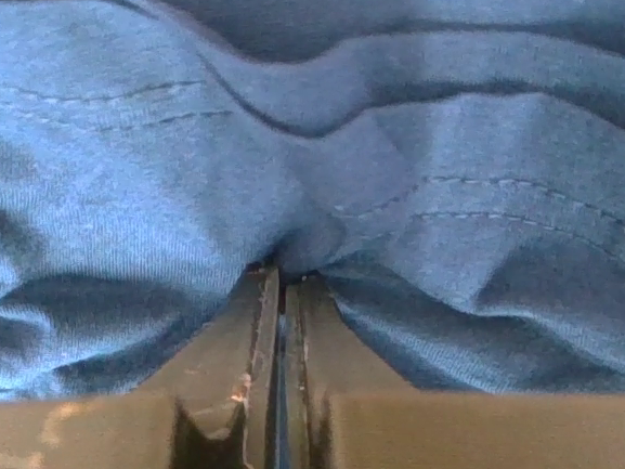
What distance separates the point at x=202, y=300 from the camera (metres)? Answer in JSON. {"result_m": 0.133}
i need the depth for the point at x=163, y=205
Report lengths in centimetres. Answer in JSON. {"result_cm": 12.1}
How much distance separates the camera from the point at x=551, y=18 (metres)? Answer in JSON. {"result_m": 0.112}
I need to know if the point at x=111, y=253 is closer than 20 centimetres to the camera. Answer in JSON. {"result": true}
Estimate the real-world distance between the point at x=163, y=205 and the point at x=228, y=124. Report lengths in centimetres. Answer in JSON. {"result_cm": 1.8}
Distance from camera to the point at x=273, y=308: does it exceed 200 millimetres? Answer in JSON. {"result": false}
